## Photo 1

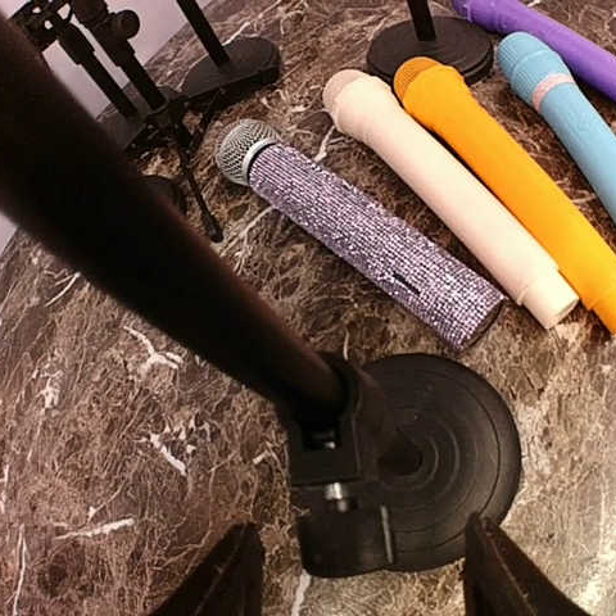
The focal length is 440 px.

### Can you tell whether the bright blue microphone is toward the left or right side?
right

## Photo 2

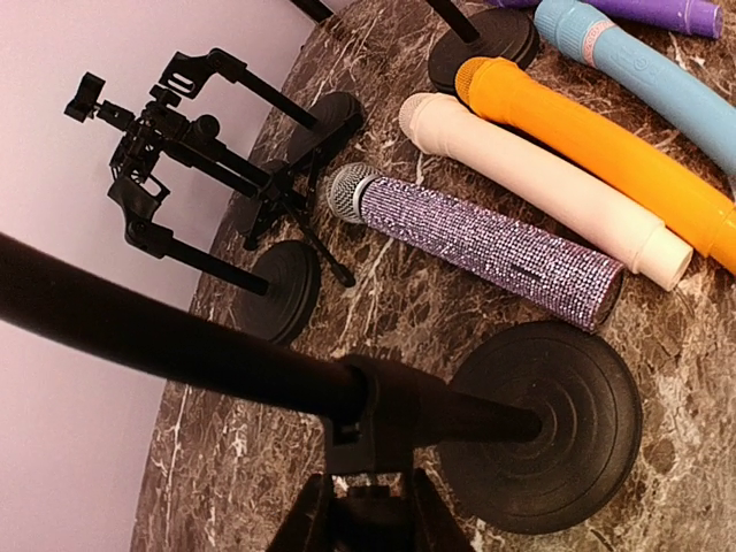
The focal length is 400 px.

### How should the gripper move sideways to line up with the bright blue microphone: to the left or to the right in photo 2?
right

